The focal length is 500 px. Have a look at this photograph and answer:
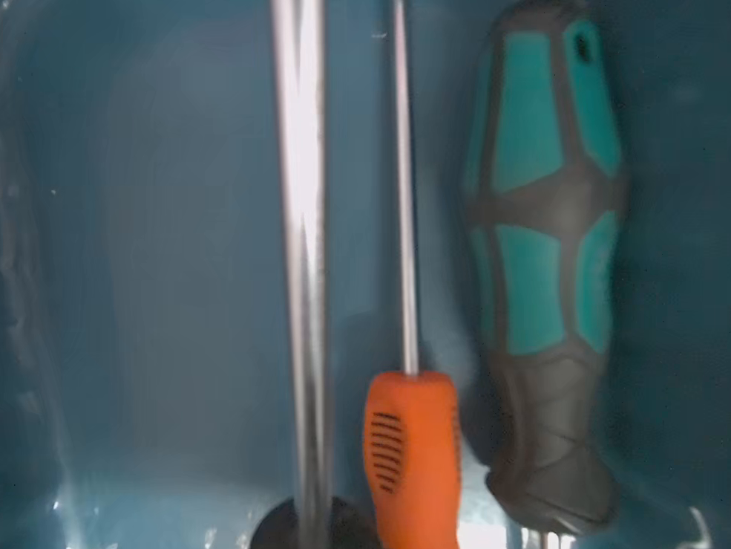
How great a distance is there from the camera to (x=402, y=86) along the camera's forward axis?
118 millimetres

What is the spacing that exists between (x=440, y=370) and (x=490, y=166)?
0.048 meters

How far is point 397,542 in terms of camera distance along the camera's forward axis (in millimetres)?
110

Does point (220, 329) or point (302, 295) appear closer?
point (302, 295)

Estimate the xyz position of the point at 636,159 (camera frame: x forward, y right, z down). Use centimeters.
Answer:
(10.5, 5.1, -2.1)

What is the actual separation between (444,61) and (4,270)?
0.116 metres

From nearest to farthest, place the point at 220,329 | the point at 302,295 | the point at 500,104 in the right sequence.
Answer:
the point at 302,295, the point at 500,104, the point at 220,329

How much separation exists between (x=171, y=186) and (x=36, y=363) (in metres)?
0.056

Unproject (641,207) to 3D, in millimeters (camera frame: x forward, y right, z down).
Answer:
(106, 52, -12)

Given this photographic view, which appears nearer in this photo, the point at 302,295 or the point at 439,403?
the point at 302,295

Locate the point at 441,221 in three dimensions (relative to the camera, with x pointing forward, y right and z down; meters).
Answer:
(0.123, 0.017, -0.012)

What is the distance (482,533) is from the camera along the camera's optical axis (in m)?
0.132

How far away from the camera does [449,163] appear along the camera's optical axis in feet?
0.400

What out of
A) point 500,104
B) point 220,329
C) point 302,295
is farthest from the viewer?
point 220,329

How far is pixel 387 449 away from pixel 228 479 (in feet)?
0.151

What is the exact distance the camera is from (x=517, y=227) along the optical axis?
0.102 metres

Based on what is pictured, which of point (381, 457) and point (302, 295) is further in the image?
point (381, 457)

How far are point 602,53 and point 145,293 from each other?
0.369ft

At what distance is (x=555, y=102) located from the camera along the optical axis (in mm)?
99

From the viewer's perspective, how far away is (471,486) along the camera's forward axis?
13.1cm

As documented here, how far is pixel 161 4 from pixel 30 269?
2.74 inches

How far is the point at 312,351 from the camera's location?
0.063 m

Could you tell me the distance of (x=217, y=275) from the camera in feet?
0.401
